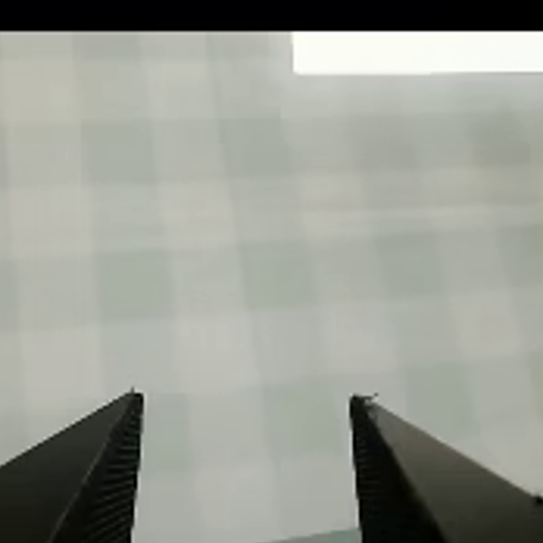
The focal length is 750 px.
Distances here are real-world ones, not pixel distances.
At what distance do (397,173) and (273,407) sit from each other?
0.159 meters

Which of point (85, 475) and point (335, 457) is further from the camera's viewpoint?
point (335, 457)

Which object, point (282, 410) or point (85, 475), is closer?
point (85, 475)

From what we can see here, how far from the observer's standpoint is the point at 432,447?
0.316 feet

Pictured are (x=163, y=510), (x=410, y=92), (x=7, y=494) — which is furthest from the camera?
(x=410, y=92)

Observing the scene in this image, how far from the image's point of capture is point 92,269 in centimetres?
38.6

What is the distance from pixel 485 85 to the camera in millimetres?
478

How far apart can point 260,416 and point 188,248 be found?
0.319 feet

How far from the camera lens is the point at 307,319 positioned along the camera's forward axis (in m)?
0.403

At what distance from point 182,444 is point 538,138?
289mm

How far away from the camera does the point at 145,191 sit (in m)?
0.407

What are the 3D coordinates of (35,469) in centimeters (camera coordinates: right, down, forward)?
(-2.8, 2.3, 8.6)

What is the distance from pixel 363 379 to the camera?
0.398 metres

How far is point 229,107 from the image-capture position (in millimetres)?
435

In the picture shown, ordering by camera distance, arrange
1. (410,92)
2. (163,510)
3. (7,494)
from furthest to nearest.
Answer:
1. (410,92)
2. (163,510)
3. (7,494)

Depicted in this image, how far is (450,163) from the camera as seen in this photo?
454mm

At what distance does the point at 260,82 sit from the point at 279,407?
0.191 metres

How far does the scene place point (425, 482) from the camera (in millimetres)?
86

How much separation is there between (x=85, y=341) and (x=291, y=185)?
0.144m

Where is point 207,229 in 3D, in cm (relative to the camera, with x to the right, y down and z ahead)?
(-3.5, -2.3, 40.7)

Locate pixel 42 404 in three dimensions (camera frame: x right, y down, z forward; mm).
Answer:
(-111, 64, 359)

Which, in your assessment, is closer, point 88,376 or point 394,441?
point 394,441

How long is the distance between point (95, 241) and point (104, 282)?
0.023 metres
